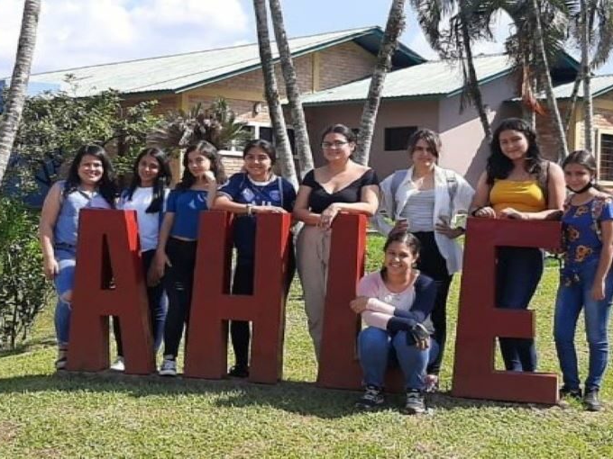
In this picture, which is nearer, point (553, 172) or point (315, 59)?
point (553, 172)

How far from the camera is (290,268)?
5.98 m

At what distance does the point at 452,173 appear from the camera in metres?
5.59

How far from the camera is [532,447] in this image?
467 centimetres

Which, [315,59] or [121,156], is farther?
[315,59]

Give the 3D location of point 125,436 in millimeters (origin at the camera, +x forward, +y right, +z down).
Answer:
(4852, -957, 1096)

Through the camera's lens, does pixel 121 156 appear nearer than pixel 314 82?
Yes

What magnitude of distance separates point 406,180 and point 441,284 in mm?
674

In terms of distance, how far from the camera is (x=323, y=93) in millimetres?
20904

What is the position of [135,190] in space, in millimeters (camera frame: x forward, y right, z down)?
(6159, -1149, -264)

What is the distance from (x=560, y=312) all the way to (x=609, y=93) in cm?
1688

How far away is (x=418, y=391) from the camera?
519cm

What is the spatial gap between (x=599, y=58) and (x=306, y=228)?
35.7ft

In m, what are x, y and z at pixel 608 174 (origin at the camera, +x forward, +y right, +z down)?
(21.56, 7.20, -1.32)

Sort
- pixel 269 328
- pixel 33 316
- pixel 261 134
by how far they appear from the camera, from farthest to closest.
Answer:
pixel 261 134 → pixel 33 316 → pixel 269 328

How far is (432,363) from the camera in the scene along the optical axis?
5610 mm

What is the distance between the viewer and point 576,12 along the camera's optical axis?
1476 centimetres

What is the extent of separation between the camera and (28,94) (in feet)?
53.4

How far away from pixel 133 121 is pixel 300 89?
6.10 metres

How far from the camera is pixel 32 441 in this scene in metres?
4.87

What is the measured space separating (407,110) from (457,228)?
14392mm

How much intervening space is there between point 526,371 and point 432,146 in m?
1.48

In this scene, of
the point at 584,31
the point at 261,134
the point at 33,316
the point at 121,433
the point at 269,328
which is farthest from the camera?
the point at 261,134
